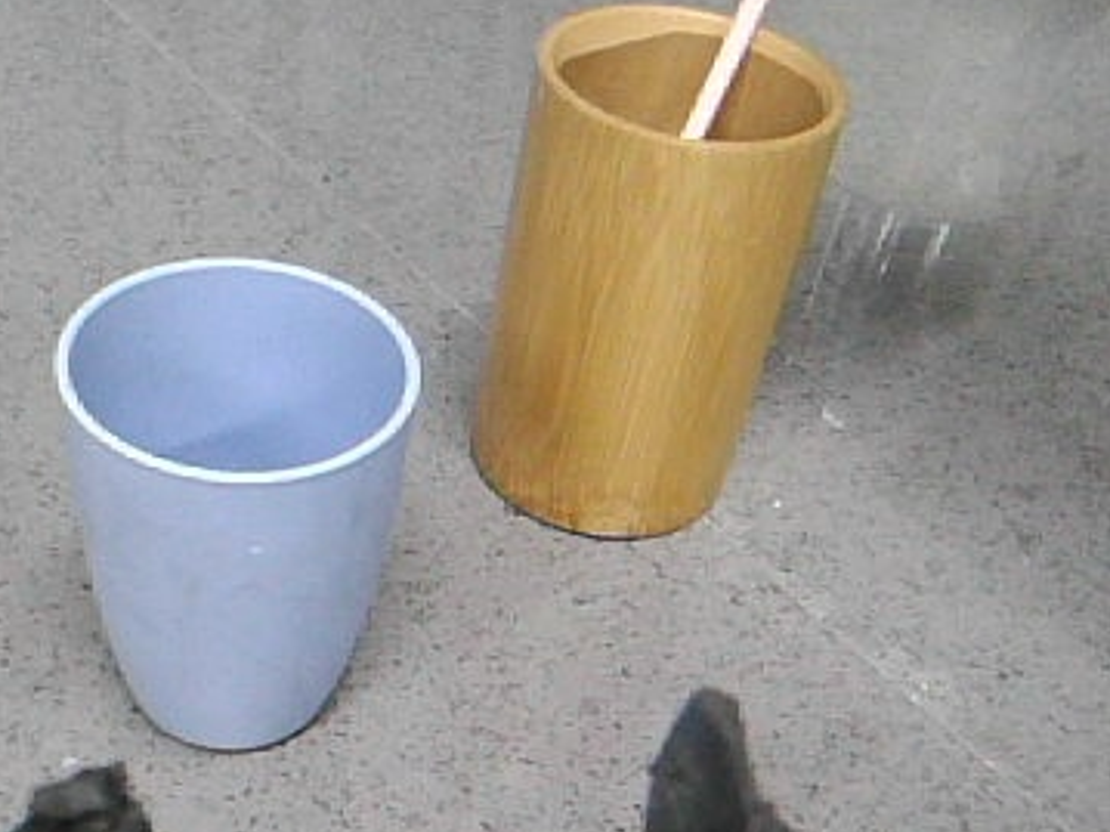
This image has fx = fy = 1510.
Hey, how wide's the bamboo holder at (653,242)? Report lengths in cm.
Somewhere near 7.6 centimetres.
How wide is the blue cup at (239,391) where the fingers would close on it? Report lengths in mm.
Probably around 69 millimetres.
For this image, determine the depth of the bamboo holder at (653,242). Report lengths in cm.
The camera is 38.4 centimetres from the bamboo holder at (653,242).
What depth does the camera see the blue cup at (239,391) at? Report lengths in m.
Maybe 0.374 metres.
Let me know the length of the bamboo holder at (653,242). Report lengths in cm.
Around 15.0 centimetres, longest side.
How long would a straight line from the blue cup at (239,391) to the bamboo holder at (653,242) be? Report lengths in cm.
It's about 11.1 centimetres.
